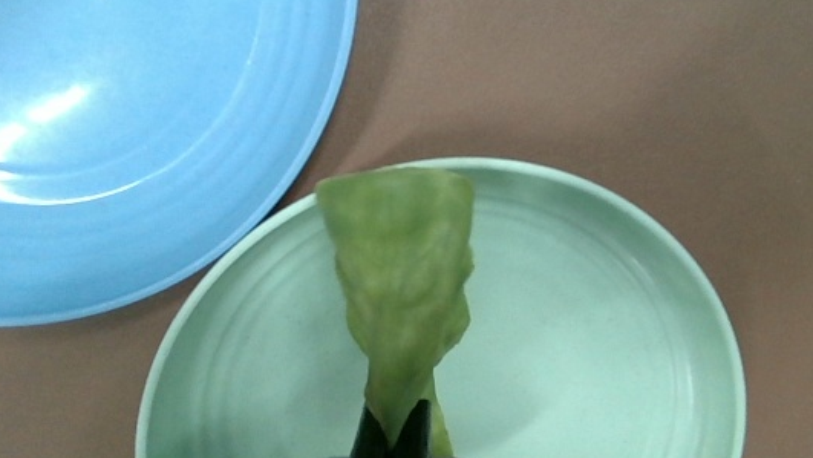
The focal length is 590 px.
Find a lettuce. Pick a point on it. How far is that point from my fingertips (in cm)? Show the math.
Where the fingertips would meet: at (397, 428), depth ≈ 16.4 cm
Lettuce: at (397, 287), depth ≈ 14.0 cm
Forward = object depth − fingertip depth = 14.0 − 16.4 = -2.4 cm
Right of the fingertips ≈ 0.1 cm
Down from the fingertips ≈ -4.2 cm
Straight-line distance = √(forward² + right² + down²) = √((-2.4)² + 0.1² + (-4.2)²) = 4.8 cm
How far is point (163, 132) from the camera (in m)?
0.18
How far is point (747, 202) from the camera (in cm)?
21.7
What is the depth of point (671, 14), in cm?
19.9
